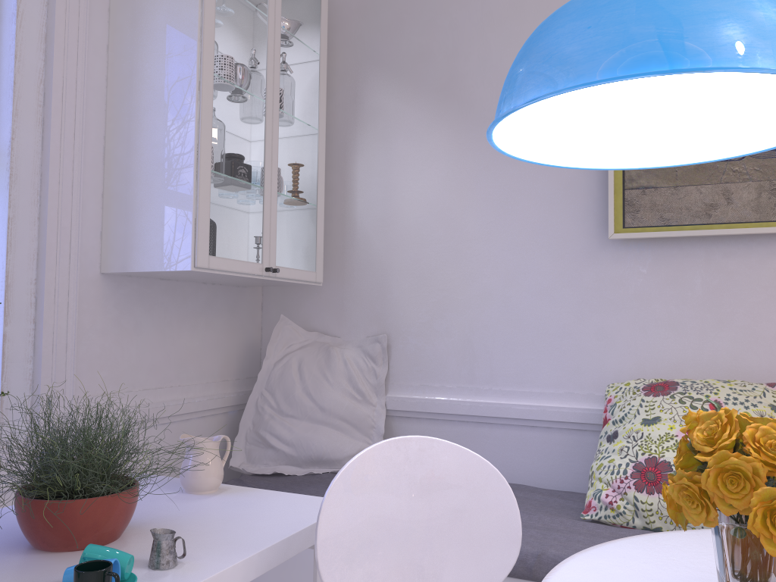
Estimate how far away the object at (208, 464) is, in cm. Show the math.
Endpoints: (204, 437), (204, 494)
True span ≈ 15.4 cm
Span in the image = 494 - 437 = 57 px
Focal length ≈ 670 px
Depth = focal length × true span / span in the image = 670 × 15.4 / 57 = 181.0 cm
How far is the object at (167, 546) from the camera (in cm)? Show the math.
Endpoints: (165, 528), (165, 570)
True span ≈ 7.8 cm
Span in the image = 570 - 528 = 42 px
Depth = focal length × true span / span in the image = 670 × 7.8 / 42 = 124.4 cm
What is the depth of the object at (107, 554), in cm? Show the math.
Endpoints: (81, 555), (136, 579)
True span ≈ 10.2 cm
Span in the image = √((136 - 81)² + (579 - 555)²) = 60 px
Depth = focal length × true span / span in the image = 670 × 10.2 / 60 = 113.9 cm
